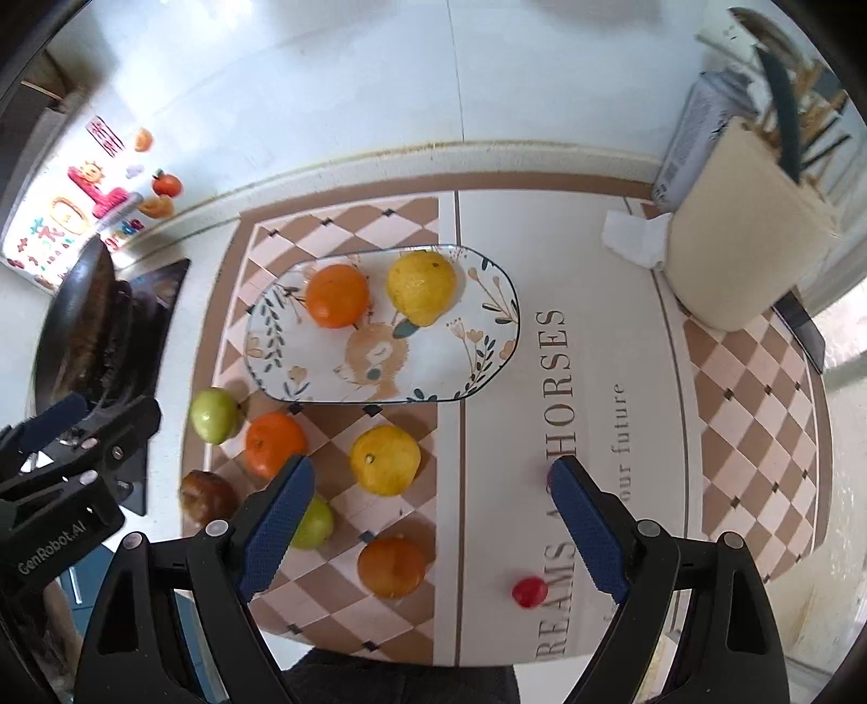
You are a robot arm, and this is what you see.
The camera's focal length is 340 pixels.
(1) Does the width of the lemon fall short of 4 cm?
[A] No
[B] Yes
Solution: A
(2) Is the yellow citrus too wide to fit between gripper fingers opened all the way to 3 cm?
[A] Yes
[B] No
Solution: A
(3) In this photo, which way must the lemon travel vertically to reach the yellow citrus: up or down?
[A] down
[B] up
Solution: A
(4) With respect to the picture, does the duller orange fruit @ (392, 566) head down or up to reach the yellow citrus?
[A] down
[B] up
Solution: B
